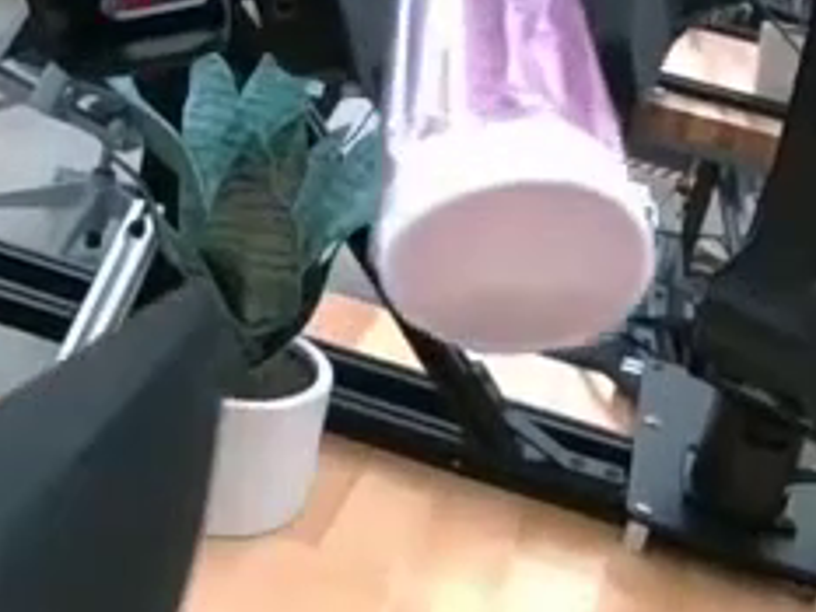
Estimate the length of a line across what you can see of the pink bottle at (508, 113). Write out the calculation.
Real span ≈ 2.5 cm
Edges: (386, 113), (618, 113)
Span in the image = 618 - 386 = 232 px
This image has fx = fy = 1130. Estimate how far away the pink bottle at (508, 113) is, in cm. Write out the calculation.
Depth = focal length × real span / span in the image = 1130 × 2.5 / 232 = 12.2 cm
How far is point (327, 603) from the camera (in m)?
0.530
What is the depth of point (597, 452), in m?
0.682
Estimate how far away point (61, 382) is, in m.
0.081
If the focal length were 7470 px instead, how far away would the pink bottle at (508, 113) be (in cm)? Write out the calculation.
Depth = focal length × real span / span in the image = 7470 × 2.5 / 232 = 80.5 cm
